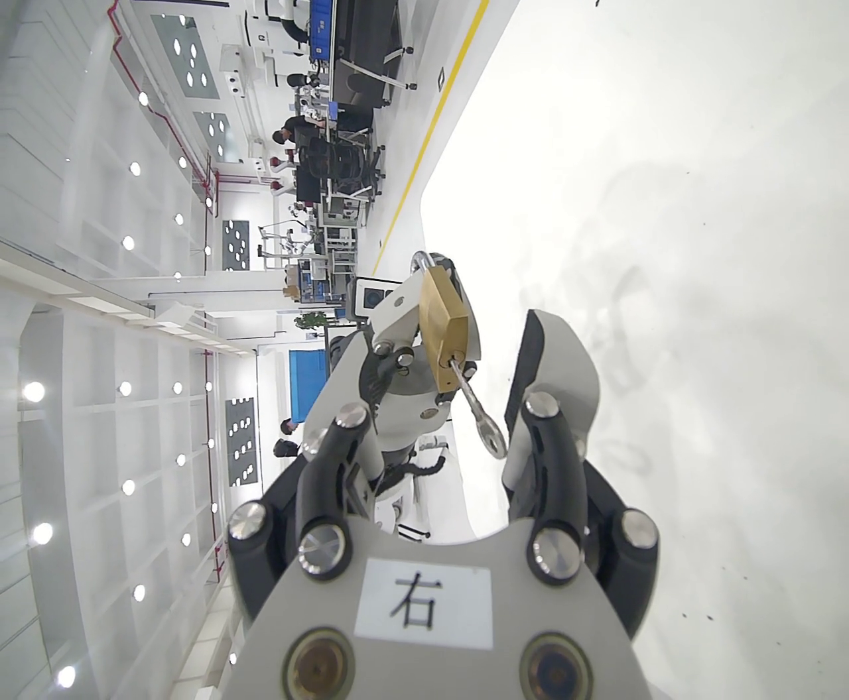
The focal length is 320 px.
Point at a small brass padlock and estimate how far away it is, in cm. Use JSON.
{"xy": [444, 325], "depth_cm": 14.7}
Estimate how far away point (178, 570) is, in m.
4.959
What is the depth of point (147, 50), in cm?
391.2
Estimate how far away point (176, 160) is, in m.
5.233
